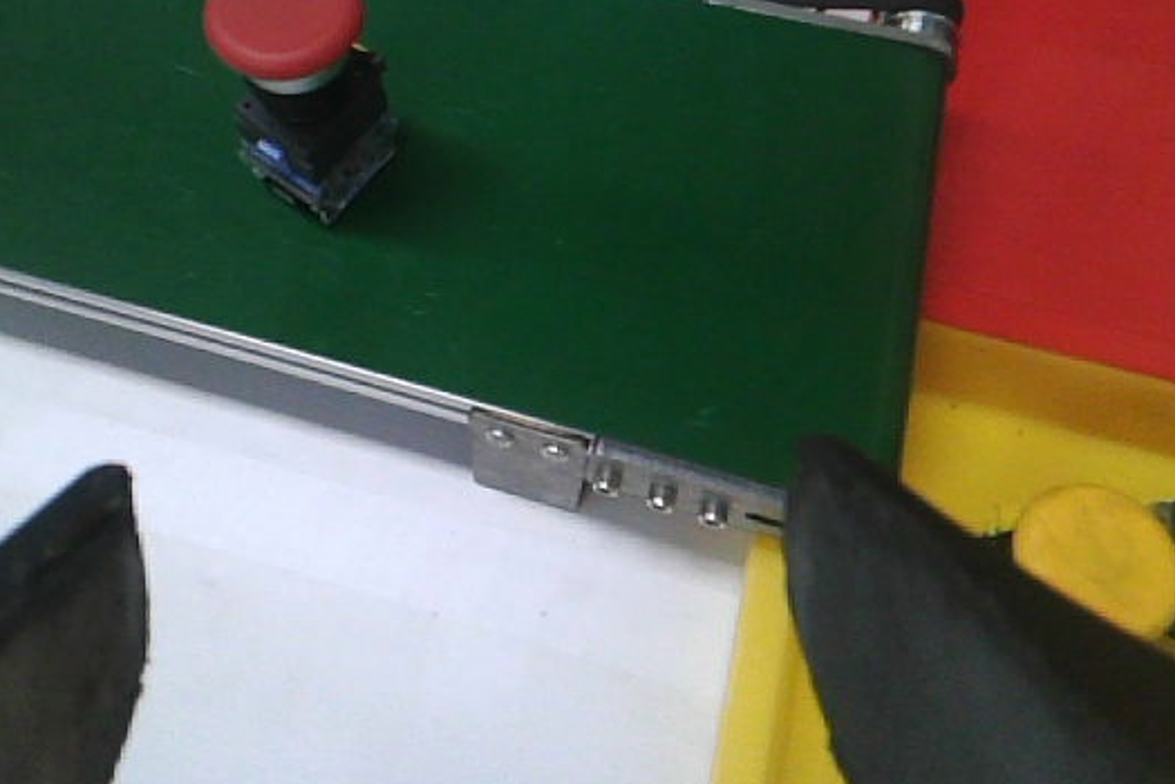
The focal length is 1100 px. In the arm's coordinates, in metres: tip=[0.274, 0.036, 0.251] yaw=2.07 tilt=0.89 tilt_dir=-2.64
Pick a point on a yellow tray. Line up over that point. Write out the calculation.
Yellow tray: at (755, 693)
Going straight down, the gripper lands at: (492, 757)
Gap right in the image ≈ 0.070 m
Gap up in the image ≈ 0.012 m
Image right, in the arm's axes = (cos(yaw), sin(yaw)) = (cos(2.07), sin(2.07)) = (-0.479, 0.878)
Image up, in the arm's axes = (-sin(yaw), cos(yaw)) = (-0.878, -0.479)
Move = gap right · image right + gap up · image up = 0.070 · (-0.479, 0.878) + 0.012 · (-0.878, -0.479) = (-0.044, 0.056) m
New position = tip + move = (0.274, 0.036) + (-0.044, 0.056) = (0.230, 0.092) m
Distance to move = √((-0.044)² + 0.056²) = 0.071 m
Lined up before moving (within 0.02 m)? 0.071 ≥ 0.02, so no
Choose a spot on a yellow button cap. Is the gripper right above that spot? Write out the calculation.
Yellow button cap: at (1088, 543)
Going straight down, the gripper lands at: (492, 757)
Gap right in the image ≈ 0.145 m
Gap up in the image ≈ 0.037 m
Image right, in the arm's axes = (cos(yaw), sin(yaw)) = (cos(2.07), sin(2.07)) = (-0.479, 0.878)
Image up, in the arm's axes = (-sin(yaw), cos(yaw)) = (-0.878, -0.479)
Move = gap right · image right + gap up · image up = 0.145 · (-0.479, 0.878) + 0.037 · (-0.878, -0.479) = (-0.102, 0.110) m
New position = tip + move = (0.274, 0.036) + (-0.102, 0.110) = (0.172, 0.146) m
Distance to move = √((-0.102)² + 0.110²) = 0.150 m
Lined up (within 0.02 m)? 0.150 ≥ 0.02, so no
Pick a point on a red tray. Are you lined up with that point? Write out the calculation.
Red tray: at (1066, 61)
Going straight down, the gripper lands at: (492, 757)
Gap right in the image ≈ 0.223 m
Gap up in the image ≈ 0.233 m
Image right, in the arm's axes = (cos(yaw), sin(yaw)) = (cos(2.07), sin(2.07)) = (-0.479, 0.878)
Image up, in the arm's axes = (-sin(yaw), cos(yaw)) = (-0.878, -0.479)
Move = gap right · image right + gap up · image up = 0.223 · (-0.479, 0.878) + 0.233 · (-0.878, -0.479) = (-0.311, 0.084) m
New position = tip + move = (0.274, 0.036) + (-0.311, 0.084) = (-0.037, 0.120) m
Distance to move = √((-0.311)² + 0.084²) = 0.322 m
Lined up (within 0.02 m)? 0.322 ≥ 0.02, so no
